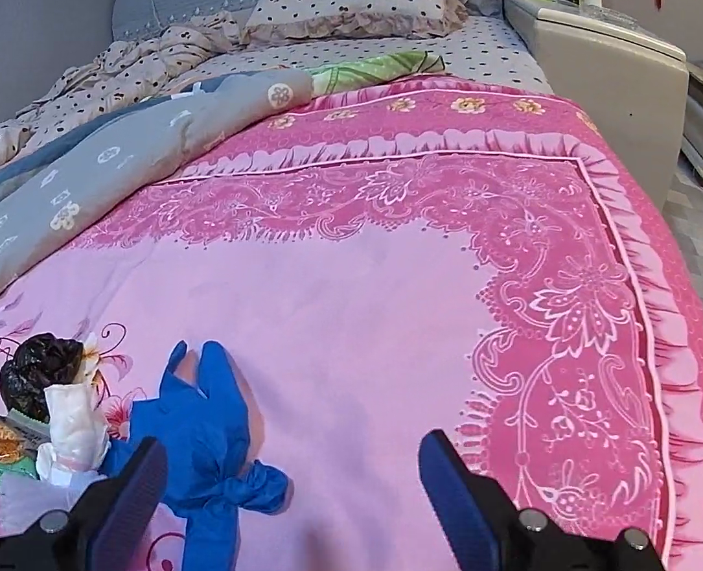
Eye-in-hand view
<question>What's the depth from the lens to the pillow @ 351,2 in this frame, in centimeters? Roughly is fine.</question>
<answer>115</answer>
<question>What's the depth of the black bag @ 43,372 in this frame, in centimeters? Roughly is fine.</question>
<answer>23</answer>
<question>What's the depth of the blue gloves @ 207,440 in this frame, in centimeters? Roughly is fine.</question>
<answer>19</answer>
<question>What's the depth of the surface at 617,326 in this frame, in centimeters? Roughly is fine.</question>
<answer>22</answer>
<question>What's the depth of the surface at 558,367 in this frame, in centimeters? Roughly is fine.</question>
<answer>21</answer>
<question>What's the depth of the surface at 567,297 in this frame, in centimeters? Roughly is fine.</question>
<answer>24</answer>
